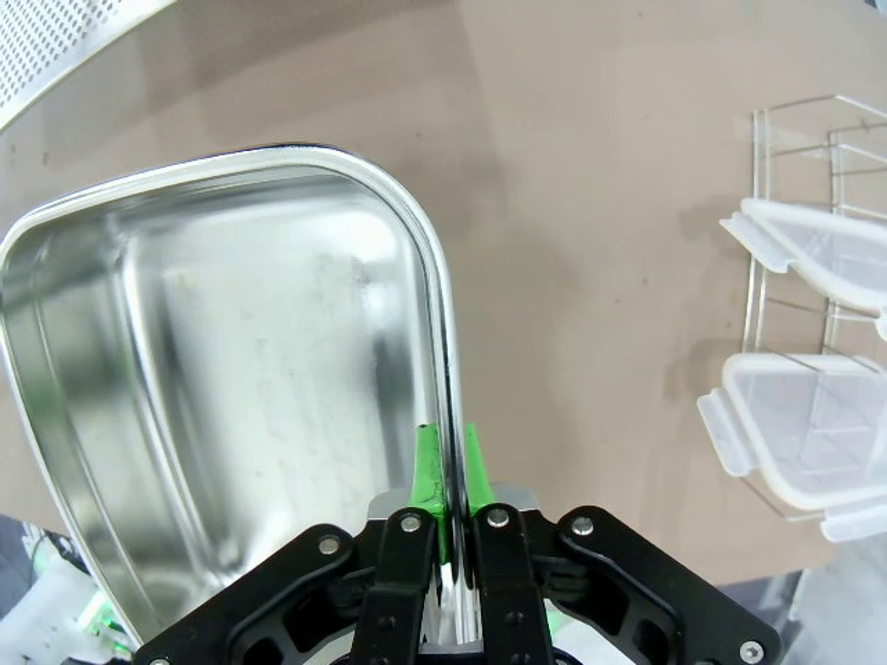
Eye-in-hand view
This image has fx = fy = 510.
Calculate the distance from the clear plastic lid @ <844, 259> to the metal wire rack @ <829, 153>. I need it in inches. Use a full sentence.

The 3D distance between the clear plastic lid @ <844, 259> and the metal wire rack @ <829, 153> comes to 3.7 inches.

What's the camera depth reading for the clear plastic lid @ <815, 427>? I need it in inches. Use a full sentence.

From the lens, the clear plastic lid @ <815, 427> is about 11.9 inches away.

